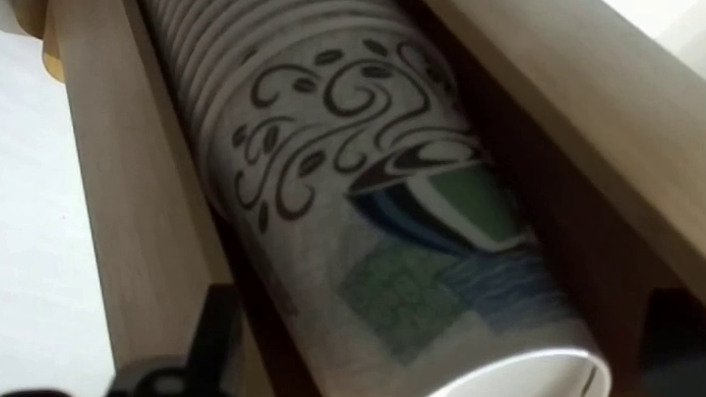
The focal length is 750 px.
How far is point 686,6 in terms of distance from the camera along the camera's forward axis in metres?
0.760

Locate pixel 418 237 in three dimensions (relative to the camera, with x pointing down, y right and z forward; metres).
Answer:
(0.010, 0.016, 0.184)

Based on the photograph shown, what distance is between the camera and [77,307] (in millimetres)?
692

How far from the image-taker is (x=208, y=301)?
0.143m

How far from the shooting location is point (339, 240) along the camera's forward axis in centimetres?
19.0

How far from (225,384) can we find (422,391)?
5.6 cm

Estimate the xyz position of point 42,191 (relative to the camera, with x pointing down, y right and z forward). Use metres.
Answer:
(-0.006, -0.254, 0.595)

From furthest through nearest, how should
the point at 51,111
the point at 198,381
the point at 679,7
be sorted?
the point at 679,7
the point at 51,111
the point at 198,381

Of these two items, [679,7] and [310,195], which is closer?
[310,195]

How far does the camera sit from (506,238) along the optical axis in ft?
0.615

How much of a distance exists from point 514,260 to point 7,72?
1.483 feet

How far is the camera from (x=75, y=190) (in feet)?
1.986

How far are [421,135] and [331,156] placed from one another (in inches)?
0.97

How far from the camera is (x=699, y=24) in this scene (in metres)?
0.787

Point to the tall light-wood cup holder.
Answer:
(137, 202)

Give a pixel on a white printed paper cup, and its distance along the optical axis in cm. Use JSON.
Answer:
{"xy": [407, 252], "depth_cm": 18.3}

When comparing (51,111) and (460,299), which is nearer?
(460,299)

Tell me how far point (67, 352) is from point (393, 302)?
0.640 m

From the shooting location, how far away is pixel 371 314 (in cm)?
18.0
